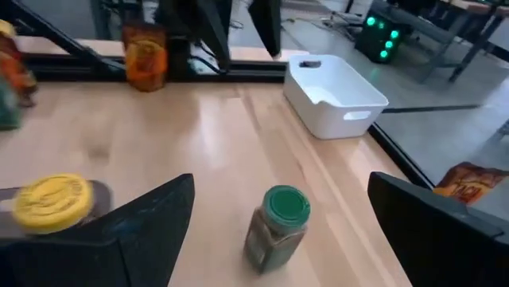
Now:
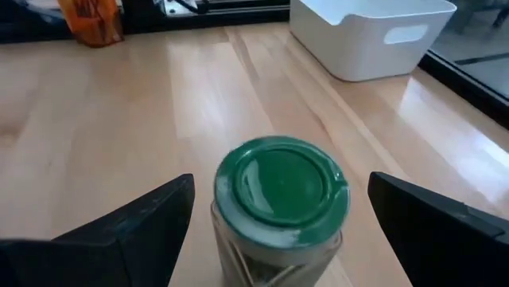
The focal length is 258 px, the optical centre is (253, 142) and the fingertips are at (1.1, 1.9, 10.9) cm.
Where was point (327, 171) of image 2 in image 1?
[303, 201]
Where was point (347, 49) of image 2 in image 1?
[321, 119]
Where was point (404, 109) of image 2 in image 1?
[353, 163]
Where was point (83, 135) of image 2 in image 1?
[150, 161]
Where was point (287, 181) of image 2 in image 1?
[287, 203]
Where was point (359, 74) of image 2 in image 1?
[327, 135]
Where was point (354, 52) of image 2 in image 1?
[324, 122]
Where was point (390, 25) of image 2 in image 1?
[347, 110]
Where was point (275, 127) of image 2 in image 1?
[271, 167]
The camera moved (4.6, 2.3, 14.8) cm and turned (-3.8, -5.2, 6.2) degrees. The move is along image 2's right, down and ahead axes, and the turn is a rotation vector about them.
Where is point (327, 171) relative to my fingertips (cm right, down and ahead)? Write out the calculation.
Match in image 1: (303, 201)
Lens distortion: small
With the camera's turn undone = (303, 201) rotated by (3.8, 5.2, -6.2) degrees = (332, 177)
Parallax in y = 177 - 171 = 6 px, too small to triangulate
Depth ~ 8.9 cm
Right of the camera = (x - centre x) * depth / focal length = (327 - 253) * 8.9 / 258 = 2.6 cm
Down from the camera = (y - centre y) * depth / focal length = (171 - 142) * 8.9 / 258 = 1.0 cm
Offset = (right, down, depth) - fingertips = (2.6, 1.0, 8.9) - (1.1, 1.9, 10.9) = (1.5, -0.9, -2.0) cm
If I closed now, would that point be between the fingertips? maybe
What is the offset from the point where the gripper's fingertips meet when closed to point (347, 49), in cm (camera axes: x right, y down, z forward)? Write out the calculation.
Match in image 1: (321, 119)
Lens distortion: small
With the camera's turn undone = (321, 119) rotated by (3.8, 5.2, -6.2) degrees = (343, 92)
Parallax in y = 92 - 49 = 43 px
Pixels from centre = 92 - 142 = -50 px
Depth = (focal length * move down - pixels from centre * move ahead) / parallax = (258 * 2.3 - (-50) * 14.8) / 43 = (593.4 - (-740)) / 43 = 1333.4 / 43 = 31.0 cm
Right of the camera ~ 11.4 cm
Down from the camera ~ -11.2 cm
Offset = (right, down, depth) - fingertips = (11.4, -11.2, 31.0) - (1.1, 1.9, 10.9) = (10.3, -13.1, 20.1) cm
If I closed now, would that point be between the fingertips? no
